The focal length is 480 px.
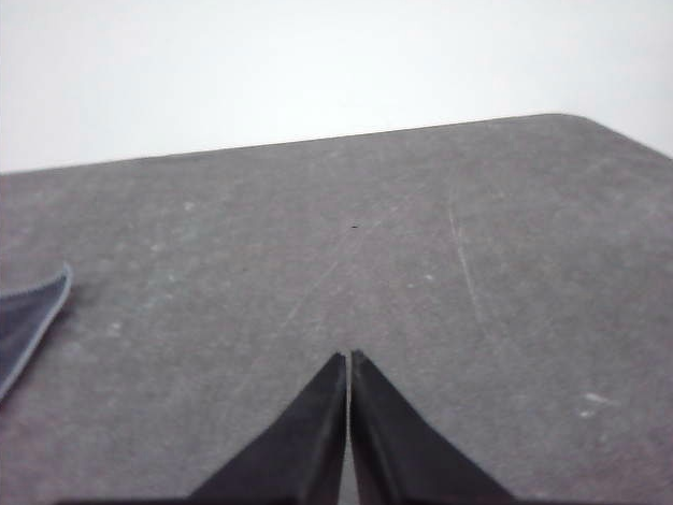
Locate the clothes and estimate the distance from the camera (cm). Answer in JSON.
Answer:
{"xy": [20, 329], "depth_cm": 36.2}

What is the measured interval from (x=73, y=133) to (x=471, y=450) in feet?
2.16

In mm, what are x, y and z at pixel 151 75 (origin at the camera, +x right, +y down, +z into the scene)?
(-242, -231, 643)

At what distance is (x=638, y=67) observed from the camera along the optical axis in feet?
2.23

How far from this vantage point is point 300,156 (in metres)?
0.65

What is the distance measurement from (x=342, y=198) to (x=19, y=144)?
472 millimetres

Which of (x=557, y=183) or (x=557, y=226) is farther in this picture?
(x=557, y=183)

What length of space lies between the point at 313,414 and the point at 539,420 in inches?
8.11

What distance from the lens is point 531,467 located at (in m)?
0.23

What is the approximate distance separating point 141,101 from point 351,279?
1.463ft

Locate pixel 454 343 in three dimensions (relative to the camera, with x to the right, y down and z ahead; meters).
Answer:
(0.076, 0.058, 0.312)

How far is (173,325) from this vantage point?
1.164 ft

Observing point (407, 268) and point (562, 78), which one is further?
point (562, 78)

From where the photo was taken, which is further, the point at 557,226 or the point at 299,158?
the point at 299,158

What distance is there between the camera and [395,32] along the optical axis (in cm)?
63.7

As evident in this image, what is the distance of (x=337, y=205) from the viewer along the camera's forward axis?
1.666ft

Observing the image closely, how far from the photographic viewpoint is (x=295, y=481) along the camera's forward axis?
70mm

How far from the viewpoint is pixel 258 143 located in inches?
27.53
